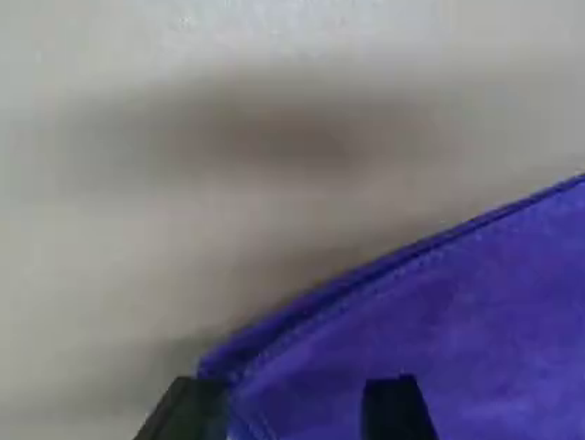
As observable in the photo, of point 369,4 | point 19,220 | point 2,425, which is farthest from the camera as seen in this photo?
point 2,425

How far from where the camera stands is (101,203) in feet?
0.561

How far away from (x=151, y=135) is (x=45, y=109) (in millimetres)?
31

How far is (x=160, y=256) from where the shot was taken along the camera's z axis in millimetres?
175

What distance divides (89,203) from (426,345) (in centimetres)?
11.6

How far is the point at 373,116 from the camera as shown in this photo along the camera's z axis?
16.1 centimetres

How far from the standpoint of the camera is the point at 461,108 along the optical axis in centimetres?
15.9

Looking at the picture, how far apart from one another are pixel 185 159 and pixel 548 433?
157 mm

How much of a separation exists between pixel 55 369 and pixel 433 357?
0.416 ft

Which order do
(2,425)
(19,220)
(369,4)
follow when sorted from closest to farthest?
(369,4)
(19,220)
(2,425)

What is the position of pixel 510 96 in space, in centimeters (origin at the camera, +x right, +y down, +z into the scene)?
(6.5, -3.6, 15.8)

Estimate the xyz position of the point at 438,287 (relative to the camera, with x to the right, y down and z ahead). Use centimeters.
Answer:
(4.7, 2.2, 17.3)

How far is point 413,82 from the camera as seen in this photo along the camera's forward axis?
0.158 metres

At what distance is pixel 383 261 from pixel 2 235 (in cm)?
11.9

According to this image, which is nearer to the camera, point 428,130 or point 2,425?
point 428,130

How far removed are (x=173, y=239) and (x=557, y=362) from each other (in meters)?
0.135

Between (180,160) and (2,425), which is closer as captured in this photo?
(180,160)

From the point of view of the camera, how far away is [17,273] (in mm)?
178

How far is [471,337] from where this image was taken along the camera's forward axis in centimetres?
17.8

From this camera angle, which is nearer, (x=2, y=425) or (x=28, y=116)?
(x=28, y=116)

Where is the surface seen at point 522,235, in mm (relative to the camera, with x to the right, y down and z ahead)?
(72, 5, 167)

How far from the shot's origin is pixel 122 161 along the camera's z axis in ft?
0.548

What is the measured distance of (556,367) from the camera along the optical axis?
0.593 feet
